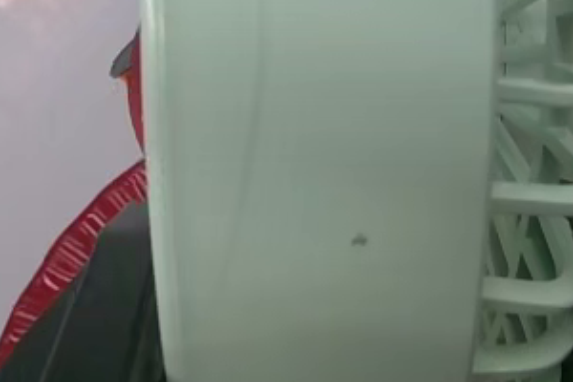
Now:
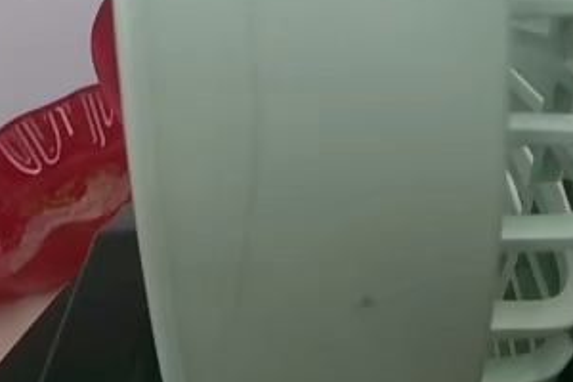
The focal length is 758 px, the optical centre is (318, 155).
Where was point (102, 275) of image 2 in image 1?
on the gripper
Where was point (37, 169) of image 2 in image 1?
hidden
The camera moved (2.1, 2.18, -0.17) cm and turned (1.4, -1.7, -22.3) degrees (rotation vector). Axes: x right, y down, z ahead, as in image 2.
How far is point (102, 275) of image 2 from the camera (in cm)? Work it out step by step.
Same point in image 1: it moves with the camera, so can't triangulate
Depth ≈ 6.8 cm
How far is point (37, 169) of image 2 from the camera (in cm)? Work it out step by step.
Same point in image 1: hidden, so can't triangulate
Depth ≈ 53.8 cm
